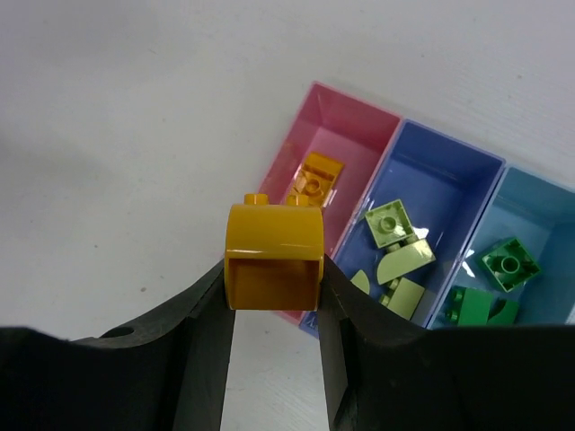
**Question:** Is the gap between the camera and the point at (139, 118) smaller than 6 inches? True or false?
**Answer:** false

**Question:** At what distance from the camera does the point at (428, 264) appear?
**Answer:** 295 millimetres

